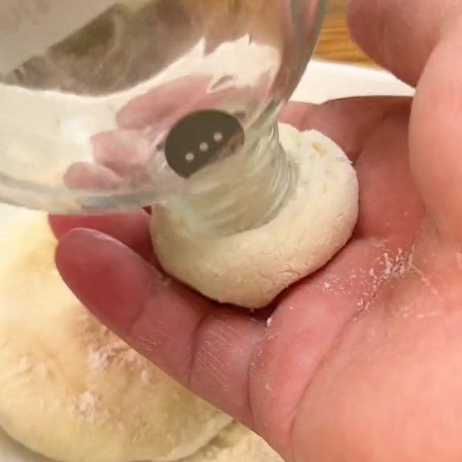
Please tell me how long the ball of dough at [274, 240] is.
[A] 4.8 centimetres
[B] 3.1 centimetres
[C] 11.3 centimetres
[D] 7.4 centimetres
[A]

